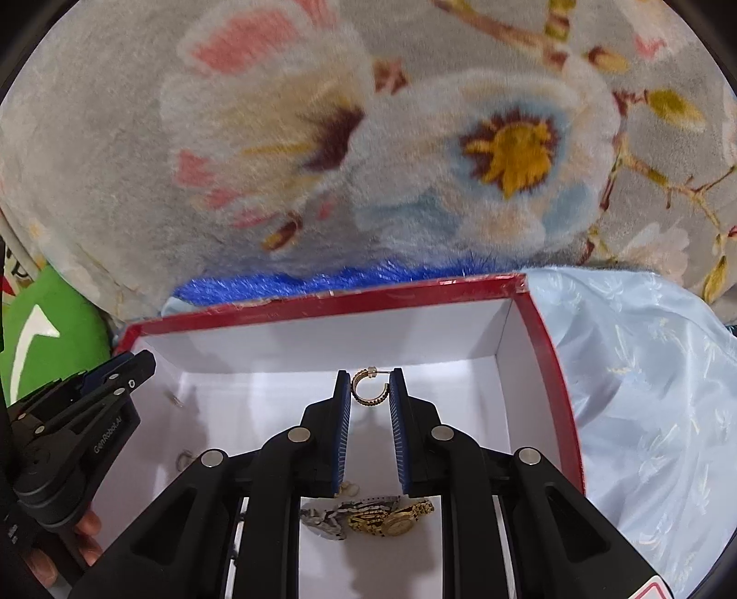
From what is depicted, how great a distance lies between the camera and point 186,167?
0.17 m

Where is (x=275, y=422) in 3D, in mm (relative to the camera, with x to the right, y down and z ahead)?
(-78, 92, 213)

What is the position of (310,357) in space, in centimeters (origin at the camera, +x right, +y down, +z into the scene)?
(-4.7, 3.7, 21.8)

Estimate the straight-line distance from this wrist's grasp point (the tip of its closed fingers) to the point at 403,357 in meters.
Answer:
0.09

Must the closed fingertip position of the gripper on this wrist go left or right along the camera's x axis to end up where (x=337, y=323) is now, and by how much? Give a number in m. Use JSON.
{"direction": "left", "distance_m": 0.022}

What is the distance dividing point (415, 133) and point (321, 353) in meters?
0.17

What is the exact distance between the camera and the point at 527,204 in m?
0.18

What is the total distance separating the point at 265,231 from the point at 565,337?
0.27 metres

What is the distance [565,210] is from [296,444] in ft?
0.80

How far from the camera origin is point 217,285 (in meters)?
0.30

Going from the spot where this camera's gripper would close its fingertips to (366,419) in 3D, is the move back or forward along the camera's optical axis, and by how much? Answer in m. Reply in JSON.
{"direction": "forward", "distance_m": 0.071}

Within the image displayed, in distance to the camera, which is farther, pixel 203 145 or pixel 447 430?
pixel 203 145

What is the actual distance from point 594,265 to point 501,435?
201 millimetres

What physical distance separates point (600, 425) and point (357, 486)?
180mm

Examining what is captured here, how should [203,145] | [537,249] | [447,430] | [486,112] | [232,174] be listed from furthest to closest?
[537,249], [232,174], [203,145], [486,112], [447,430]

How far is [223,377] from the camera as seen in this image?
252 millimetres

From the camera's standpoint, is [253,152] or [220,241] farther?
[220,241]

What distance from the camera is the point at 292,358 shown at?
221 mm

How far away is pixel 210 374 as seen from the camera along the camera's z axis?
0.847 ft

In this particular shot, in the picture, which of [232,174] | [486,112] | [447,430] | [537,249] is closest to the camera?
[447,430]

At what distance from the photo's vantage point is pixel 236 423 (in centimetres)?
21.8

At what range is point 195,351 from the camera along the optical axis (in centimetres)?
22.5

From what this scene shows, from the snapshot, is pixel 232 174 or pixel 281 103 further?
pixel 232 174

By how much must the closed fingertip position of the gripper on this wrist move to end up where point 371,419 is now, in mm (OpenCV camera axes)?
(0, 44, 71)

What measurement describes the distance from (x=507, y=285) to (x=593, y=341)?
0.339 feet

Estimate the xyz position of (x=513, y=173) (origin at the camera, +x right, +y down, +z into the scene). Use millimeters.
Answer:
(100, -95, 164)

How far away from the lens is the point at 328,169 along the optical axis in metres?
0.18
